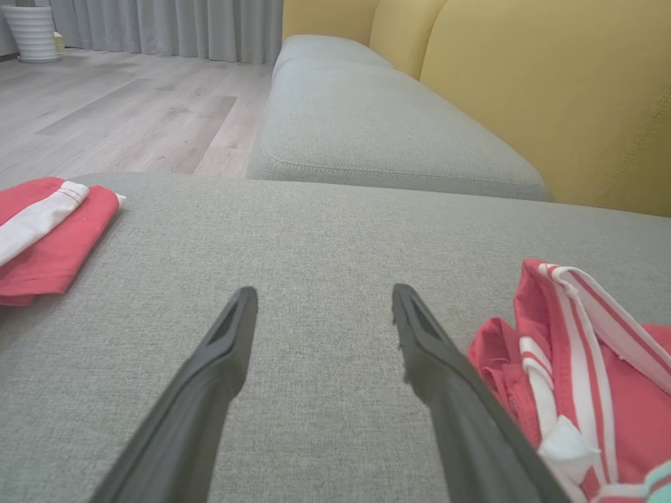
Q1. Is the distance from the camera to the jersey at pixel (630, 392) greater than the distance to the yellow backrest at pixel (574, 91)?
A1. No

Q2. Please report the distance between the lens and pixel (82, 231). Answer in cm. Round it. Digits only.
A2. 26

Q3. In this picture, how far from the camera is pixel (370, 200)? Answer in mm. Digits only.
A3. 394

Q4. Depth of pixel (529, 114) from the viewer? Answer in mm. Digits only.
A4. 788

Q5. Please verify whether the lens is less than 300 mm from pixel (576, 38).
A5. No

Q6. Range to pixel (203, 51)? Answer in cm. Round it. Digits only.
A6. 328

